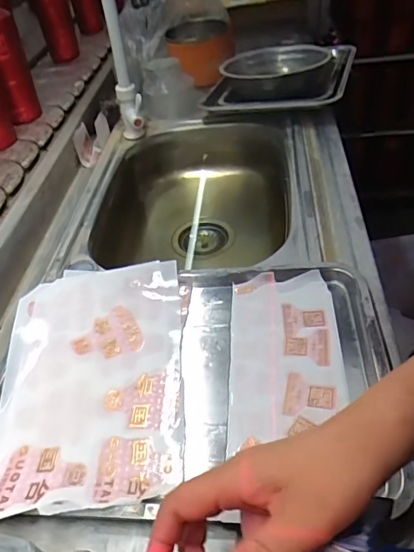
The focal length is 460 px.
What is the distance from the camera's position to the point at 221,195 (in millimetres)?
852

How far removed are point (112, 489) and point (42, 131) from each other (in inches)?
28.32

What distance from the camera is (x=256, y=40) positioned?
120.6cm

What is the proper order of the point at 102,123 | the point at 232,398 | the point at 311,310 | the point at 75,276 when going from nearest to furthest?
1. the point at 232,398
2. the point at 311,310
3. the point at 75,276
4. the point at 102,123

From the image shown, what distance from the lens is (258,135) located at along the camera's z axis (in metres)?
0.873

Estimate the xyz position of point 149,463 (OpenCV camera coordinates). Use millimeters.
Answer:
(-50, 164, 386)

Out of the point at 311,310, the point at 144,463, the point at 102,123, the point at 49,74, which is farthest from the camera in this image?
the point at 49,74

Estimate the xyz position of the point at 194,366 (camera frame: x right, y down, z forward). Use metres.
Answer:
(-0.013, 0.094, 0.465)

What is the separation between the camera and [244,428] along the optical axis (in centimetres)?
40.1

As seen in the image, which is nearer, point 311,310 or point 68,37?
point 311,310

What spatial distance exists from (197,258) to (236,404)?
35.4cm

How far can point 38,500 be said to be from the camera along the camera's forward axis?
0.356 metres

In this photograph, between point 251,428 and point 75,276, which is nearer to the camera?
point 251,428

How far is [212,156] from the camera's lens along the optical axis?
91.9 centimetres

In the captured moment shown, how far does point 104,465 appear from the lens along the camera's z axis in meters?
0.386

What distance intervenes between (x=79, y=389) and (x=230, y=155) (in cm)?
59.9

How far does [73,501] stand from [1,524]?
0.059 m

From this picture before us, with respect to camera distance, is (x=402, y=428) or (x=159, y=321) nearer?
(x=402, y=428)

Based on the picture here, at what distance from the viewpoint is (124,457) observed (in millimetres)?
393

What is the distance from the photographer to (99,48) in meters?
1.148

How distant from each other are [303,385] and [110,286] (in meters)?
0.258

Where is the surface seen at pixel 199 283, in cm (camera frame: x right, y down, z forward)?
(-1.0, 1.0, 55.1)

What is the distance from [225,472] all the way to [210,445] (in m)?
0.155
